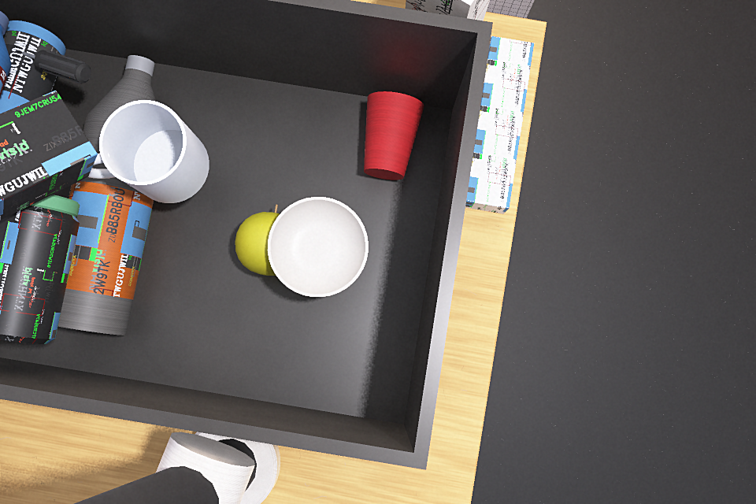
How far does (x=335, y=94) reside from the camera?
34.27 inches

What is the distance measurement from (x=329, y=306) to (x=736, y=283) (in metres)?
1.321

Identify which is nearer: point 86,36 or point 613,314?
point 86,36

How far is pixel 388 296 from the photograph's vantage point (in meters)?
0.840

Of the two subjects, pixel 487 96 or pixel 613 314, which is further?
pixel 613 314

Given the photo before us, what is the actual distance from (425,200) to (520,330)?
3.206ft

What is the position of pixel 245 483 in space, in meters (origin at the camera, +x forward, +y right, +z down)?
(0.631, -0.116, 0.203)

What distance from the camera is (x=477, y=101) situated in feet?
2.116

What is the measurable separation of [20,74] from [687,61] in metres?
1.621

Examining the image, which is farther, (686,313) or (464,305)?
(686,313)

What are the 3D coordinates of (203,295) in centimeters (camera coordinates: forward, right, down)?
(83.9, -20.3, 5.1)

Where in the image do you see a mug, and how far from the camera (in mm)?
[152, 152], 776 mm

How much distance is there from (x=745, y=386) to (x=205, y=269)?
4.726 ft

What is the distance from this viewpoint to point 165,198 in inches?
29.48

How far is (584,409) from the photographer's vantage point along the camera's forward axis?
68.07 inches

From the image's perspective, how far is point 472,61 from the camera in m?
0.668

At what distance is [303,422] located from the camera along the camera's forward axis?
2.259 ft

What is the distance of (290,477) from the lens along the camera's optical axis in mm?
816

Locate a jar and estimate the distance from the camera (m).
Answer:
(35,268), 0.691 m
